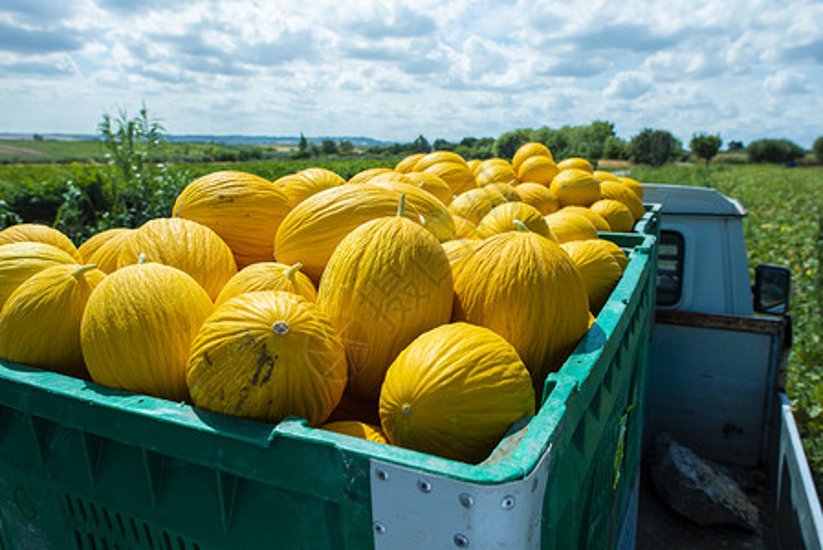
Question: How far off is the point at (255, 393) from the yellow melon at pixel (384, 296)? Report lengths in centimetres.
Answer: around 19.8 cm

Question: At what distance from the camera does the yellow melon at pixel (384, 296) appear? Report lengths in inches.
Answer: around 35.7 in

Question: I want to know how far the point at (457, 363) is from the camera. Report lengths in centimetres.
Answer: around 89.4 cm

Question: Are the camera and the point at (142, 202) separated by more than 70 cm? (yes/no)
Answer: yes

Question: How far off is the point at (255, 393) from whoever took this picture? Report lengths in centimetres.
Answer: around 89.2 cm

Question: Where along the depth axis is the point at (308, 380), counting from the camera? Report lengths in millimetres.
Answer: around 894 mm

